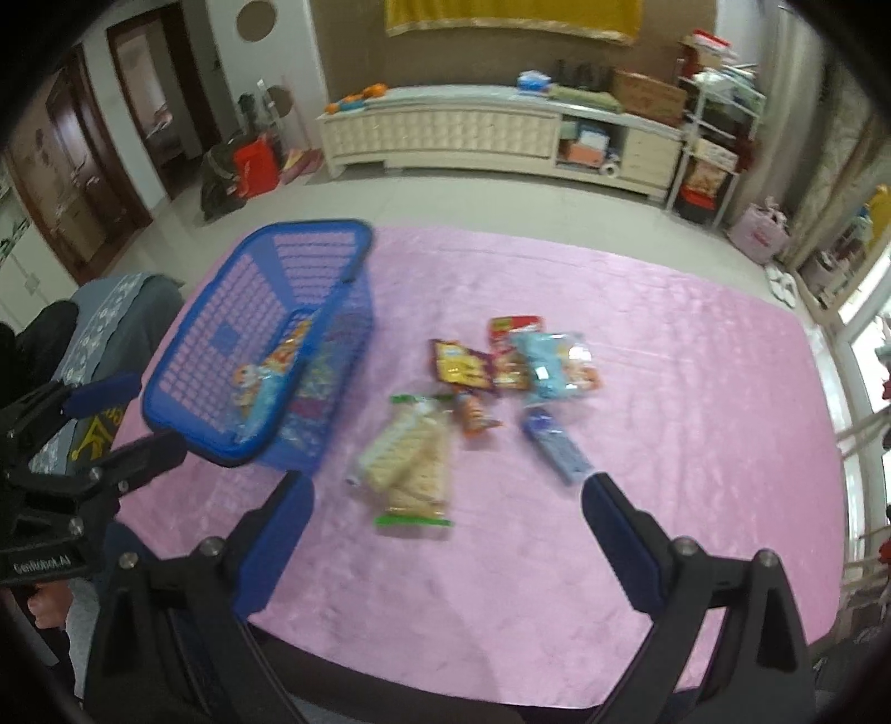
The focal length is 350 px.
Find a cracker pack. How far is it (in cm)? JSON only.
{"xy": [410, 463], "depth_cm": 27.0}
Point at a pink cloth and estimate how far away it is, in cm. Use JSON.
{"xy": [669, 390], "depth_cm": 29.2}
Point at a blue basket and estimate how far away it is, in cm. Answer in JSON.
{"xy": [184, 356], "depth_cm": 26.0}
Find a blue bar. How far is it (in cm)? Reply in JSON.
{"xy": [554, 446], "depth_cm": 27.6}
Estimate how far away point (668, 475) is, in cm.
26.2
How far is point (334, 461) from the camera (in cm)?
28.5
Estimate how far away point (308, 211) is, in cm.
120.3
